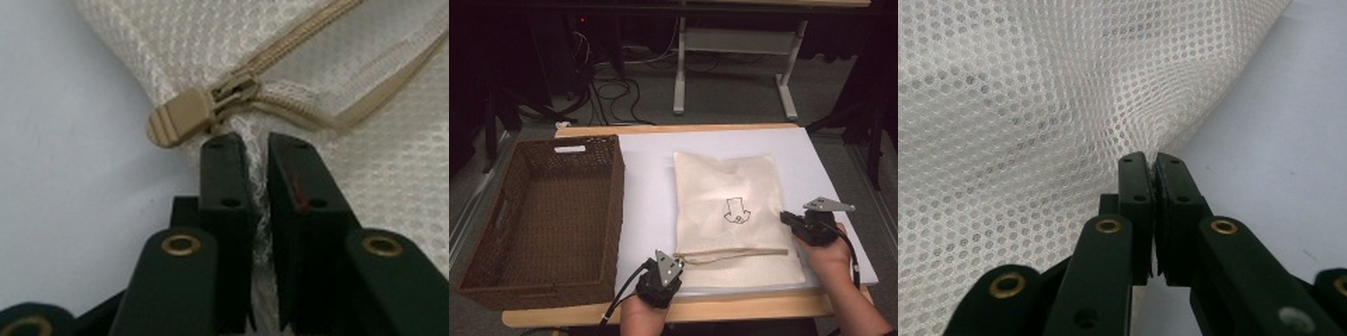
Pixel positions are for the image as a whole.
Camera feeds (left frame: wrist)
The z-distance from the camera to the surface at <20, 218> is 12.4 centimeters.
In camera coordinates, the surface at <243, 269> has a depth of 8.0 centimeters.
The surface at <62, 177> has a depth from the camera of 13.1 centimeters.
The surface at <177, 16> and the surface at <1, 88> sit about 6.5 centimeters from each other.
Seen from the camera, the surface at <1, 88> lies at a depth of 14.9 centimeters.
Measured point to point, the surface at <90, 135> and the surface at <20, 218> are 3.2 centimeters apart.
